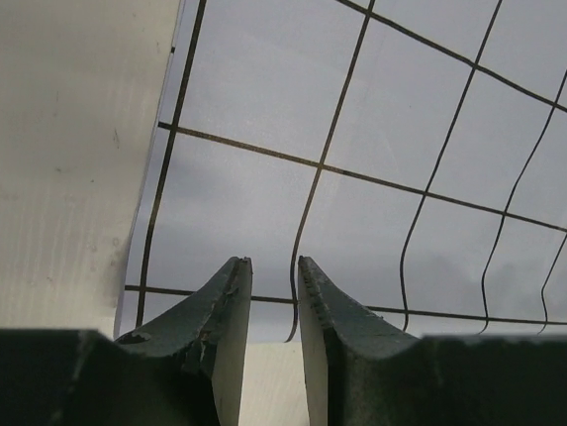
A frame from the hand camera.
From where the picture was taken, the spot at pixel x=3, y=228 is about 16.9 centimeters away.
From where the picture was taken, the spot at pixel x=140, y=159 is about 18.2 centimeters away.
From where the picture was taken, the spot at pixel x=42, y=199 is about 17.1 centimeters away.
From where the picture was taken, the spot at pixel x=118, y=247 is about 19.1 centimeters away.
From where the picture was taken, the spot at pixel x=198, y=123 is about 18.8 centimeters away.
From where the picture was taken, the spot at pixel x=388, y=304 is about 27.0 centimeters away.
